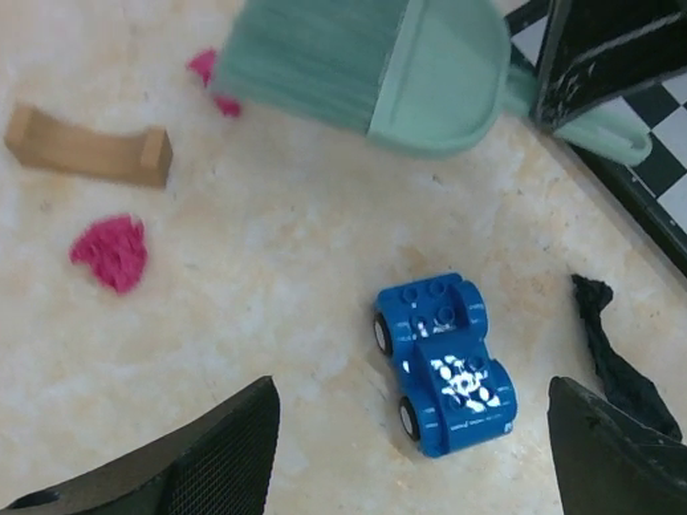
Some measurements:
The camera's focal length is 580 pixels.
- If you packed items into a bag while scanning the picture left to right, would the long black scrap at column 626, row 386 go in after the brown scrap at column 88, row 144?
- Yes
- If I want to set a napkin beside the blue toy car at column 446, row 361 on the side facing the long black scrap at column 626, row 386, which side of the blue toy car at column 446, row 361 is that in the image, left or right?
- Right
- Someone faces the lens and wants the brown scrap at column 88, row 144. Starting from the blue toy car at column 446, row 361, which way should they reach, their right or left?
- Right
